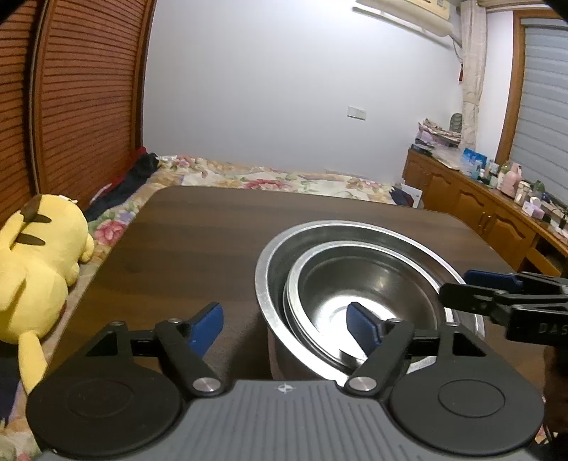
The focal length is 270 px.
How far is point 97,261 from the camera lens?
0.58 metres

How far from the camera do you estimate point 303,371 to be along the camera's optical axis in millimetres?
119

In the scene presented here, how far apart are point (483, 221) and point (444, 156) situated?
0.71 m

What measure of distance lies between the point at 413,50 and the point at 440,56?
12.41 inches

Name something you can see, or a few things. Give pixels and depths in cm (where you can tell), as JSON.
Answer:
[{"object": "yellow plush toy", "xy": [39, 255]}, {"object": "dark wooden table", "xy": [213, 231], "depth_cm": 35.3}, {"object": "smaller steel bowl", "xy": [366, 280], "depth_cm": 22.5}, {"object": "low wooden cabinet", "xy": [479, 209], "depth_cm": 135.5}, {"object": "large steel bowl", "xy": [275, 262], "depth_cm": 18.7}, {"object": "floral bed", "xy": [266, 177], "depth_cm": 140.4}]

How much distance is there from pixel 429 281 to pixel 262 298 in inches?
5.62

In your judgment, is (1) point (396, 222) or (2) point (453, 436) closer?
(2) point (453, 436)

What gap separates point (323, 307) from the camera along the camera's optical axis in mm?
208

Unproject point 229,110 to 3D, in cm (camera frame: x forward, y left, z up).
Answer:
(193.6, 47.8, 111.8)

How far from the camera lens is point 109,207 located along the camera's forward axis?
0.75 meters

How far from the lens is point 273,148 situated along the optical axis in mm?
2155

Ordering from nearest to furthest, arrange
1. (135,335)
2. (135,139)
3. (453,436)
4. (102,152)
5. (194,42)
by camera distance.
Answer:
1. (453,436)
2. (135,335)
3. (102,152)
4. (135,139)
5. (194,42)

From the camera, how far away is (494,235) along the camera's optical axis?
4.009 ft

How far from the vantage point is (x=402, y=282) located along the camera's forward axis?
8.48 inches

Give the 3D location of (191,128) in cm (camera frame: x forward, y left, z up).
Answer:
(197.7, 81.9, 99.1)

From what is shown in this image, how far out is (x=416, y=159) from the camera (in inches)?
82.76

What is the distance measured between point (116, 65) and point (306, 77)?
1549mm

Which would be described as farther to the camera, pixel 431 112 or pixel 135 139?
pixel 431 112
